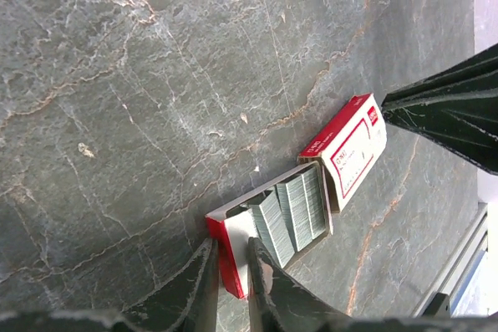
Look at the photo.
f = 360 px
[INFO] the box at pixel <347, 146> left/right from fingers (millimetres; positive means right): +61
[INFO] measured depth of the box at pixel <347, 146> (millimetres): 191
